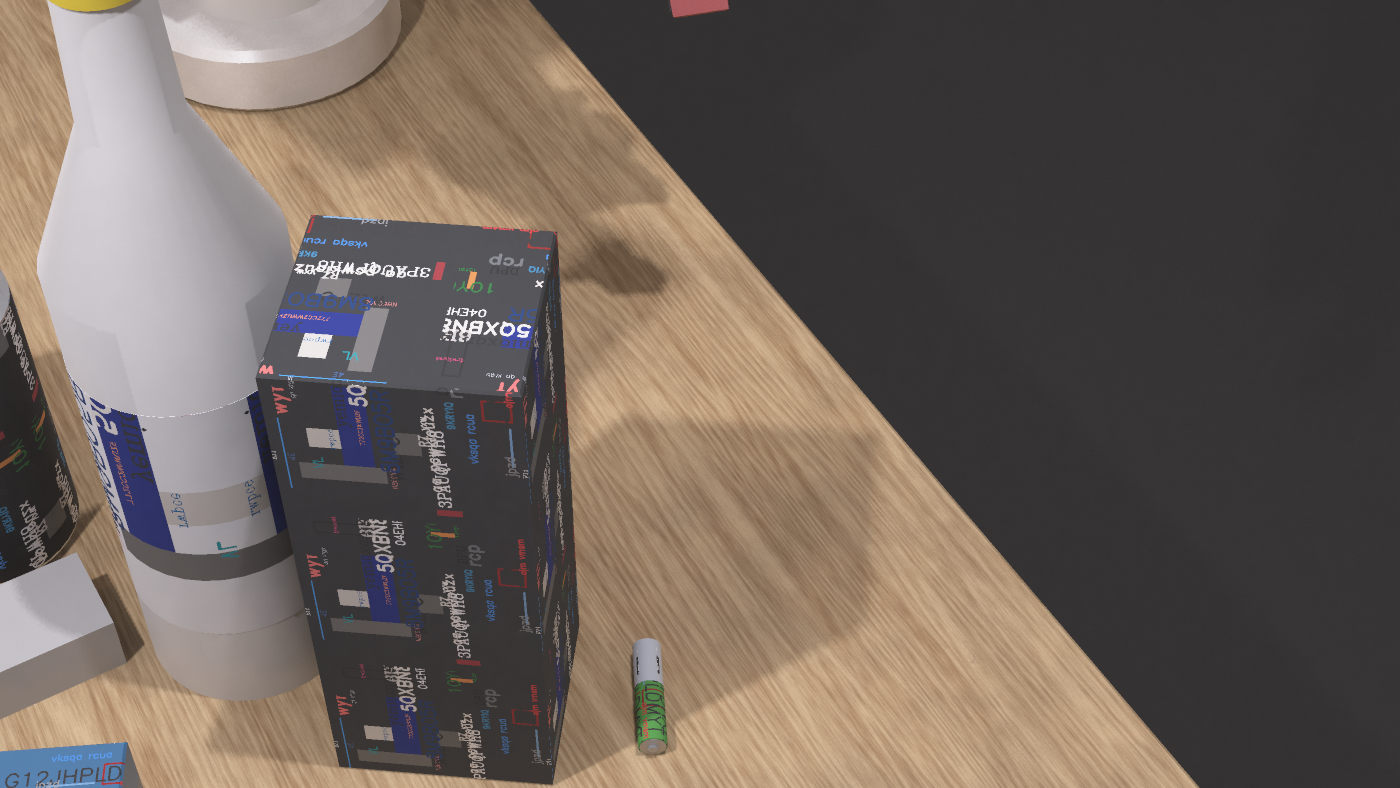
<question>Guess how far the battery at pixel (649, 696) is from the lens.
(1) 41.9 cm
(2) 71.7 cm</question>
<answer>2</answer>
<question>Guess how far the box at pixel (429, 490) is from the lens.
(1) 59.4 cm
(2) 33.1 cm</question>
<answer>1</answer>
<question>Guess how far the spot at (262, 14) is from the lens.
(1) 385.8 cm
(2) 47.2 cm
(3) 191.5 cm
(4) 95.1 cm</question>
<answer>4</answer>
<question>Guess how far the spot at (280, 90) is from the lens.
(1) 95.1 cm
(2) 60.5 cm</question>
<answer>1</answer>
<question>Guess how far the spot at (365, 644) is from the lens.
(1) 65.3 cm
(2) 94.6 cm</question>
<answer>1</answer>
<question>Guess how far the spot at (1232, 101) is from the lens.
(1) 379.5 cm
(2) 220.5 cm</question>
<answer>2</answer>
